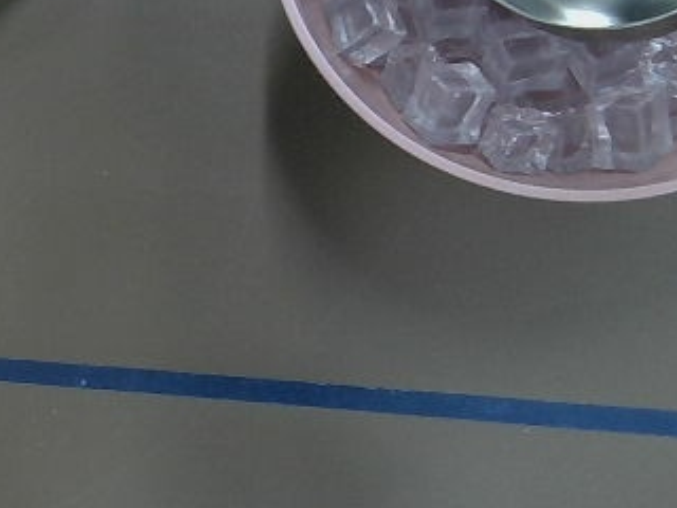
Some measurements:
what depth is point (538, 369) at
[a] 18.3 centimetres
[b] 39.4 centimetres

[b]

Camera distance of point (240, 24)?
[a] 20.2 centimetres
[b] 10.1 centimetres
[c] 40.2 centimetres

[c]

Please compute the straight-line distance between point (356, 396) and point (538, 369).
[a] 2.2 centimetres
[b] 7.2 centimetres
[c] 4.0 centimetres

[b]

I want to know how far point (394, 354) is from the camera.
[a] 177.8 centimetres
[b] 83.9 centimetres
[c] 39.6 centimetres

[c]

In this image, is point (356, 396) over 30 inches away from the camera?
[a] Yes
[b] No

[b]

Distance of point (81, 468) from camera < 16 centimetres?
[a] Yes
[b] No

[b]

